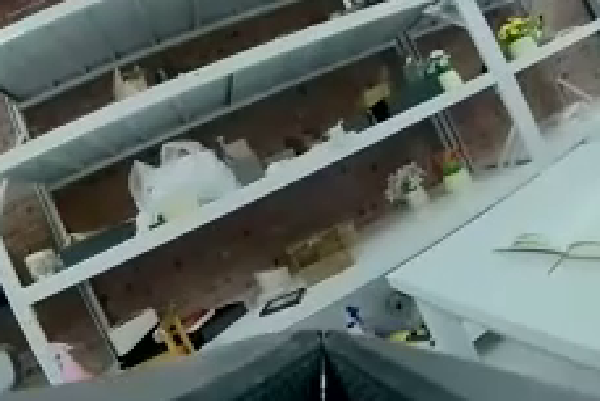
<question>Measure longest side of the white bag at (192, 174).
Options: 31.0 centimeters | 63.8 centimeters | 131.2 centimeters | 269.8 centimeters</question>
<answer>31.0 centimeters</answer>
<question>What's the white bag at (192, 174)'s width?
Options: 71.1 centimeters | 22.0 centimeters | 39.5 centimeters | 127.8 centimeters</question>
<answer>22.0 centimeters</answer>
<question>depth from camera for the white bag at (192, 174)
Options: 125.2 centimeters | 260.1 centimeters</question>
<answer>125.2 centimeters</answer>
